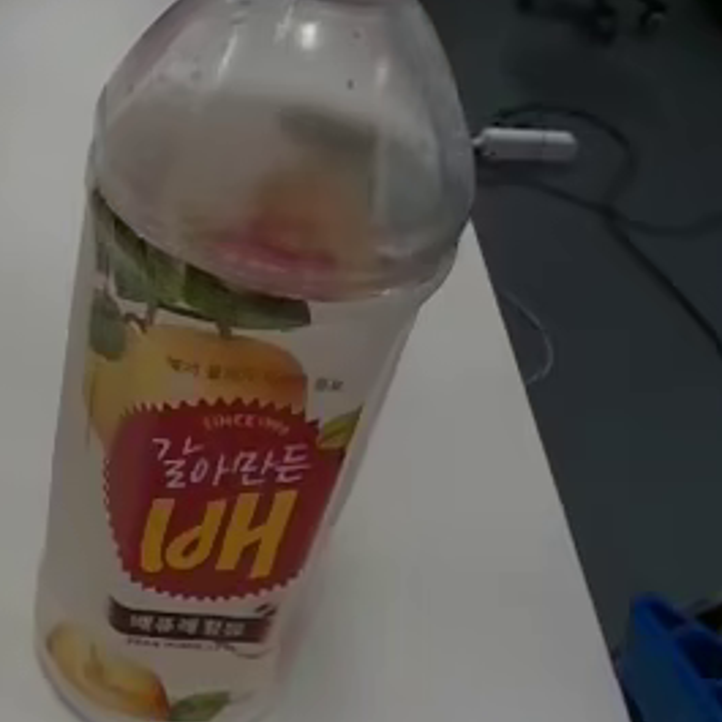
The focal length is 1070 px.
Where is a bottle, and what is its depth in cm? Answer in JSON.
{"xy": [265, 205], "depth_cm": 16.3}
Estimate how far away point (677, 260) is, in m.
2.080
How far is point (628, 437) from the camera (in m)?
1.664
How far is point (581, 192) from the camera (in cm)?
222.8
